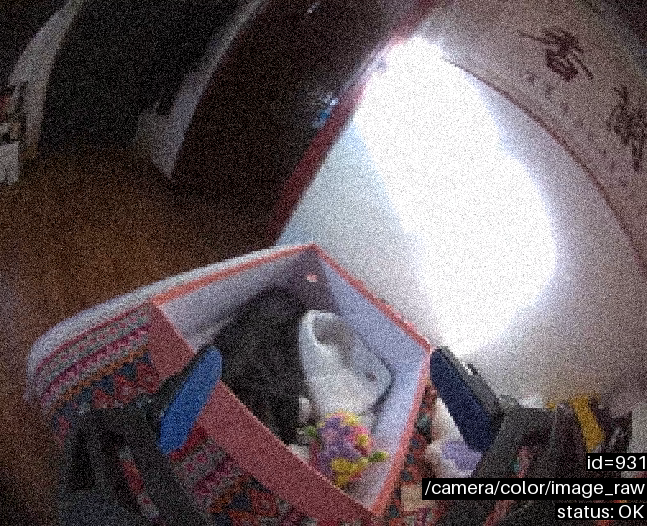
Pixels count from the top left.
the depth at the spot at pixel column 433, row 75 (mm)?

584

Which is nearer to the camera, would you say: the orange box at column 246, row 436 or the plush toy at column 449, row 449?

orange box

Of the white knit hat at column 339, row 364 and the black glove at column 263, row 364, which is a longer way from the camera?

white knit hat

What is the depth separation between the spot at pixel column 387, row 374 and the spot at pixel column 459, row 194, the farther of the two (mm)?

226

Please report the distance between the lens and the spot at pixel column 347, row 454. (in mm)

207

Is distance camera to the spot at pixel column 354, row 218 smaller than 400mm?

no

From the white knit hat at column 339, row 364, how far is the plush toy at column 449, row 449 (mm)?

279

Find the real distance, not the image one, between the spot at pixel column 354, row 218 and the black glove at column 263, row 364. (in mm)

652

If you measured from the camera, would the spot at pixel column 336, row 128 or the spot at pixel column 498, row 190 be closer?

spot at pixel column 498, row 190

